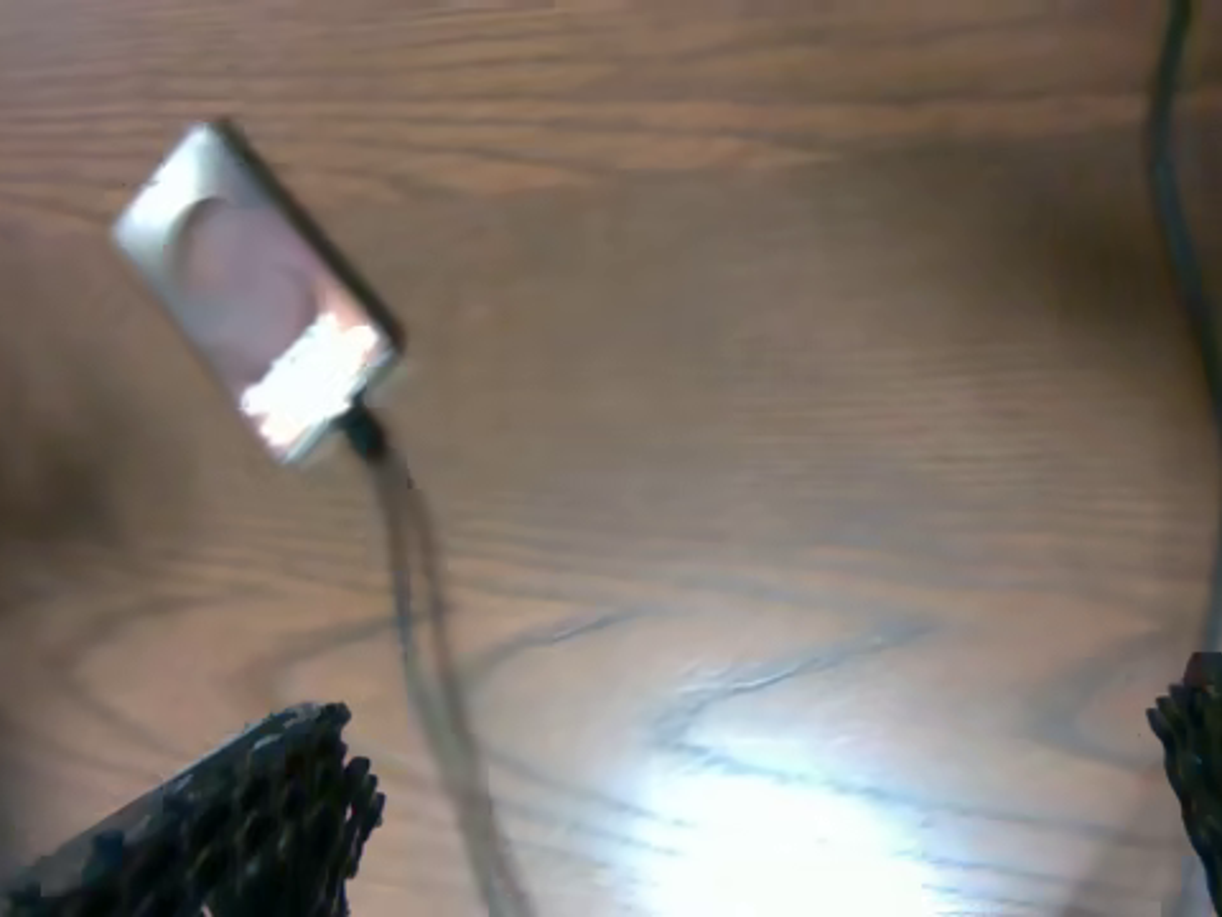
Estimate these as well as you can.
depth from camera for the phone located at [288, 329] around 36.7 centimeters
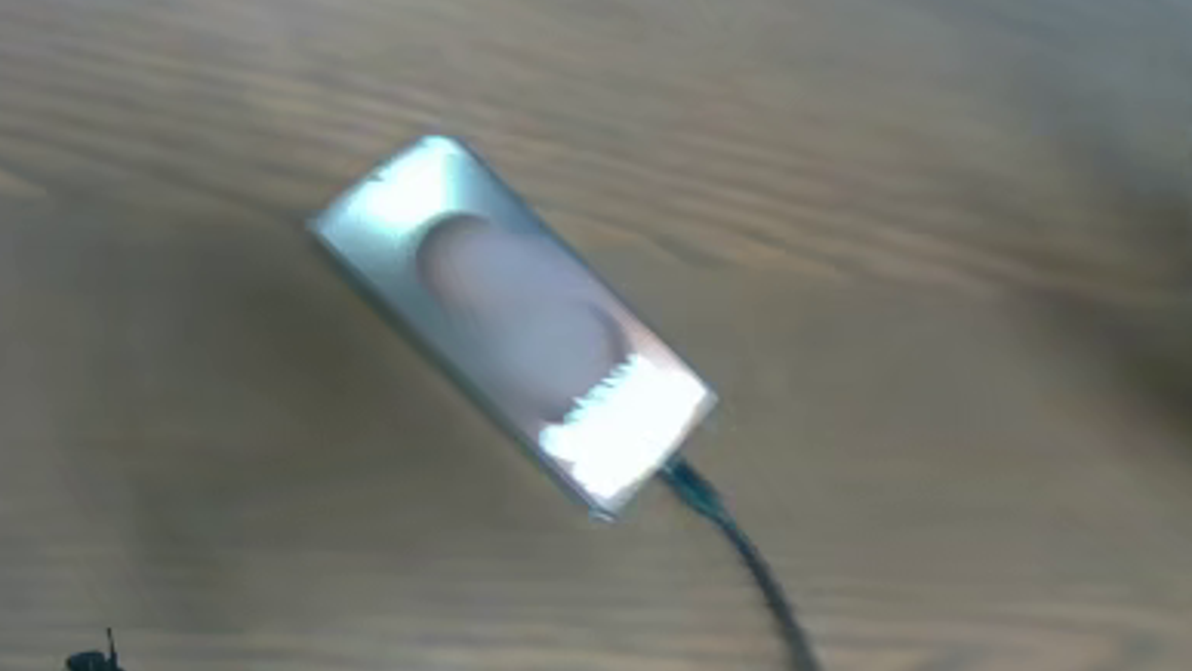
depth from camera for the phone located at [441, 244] around 39.7 centimeters
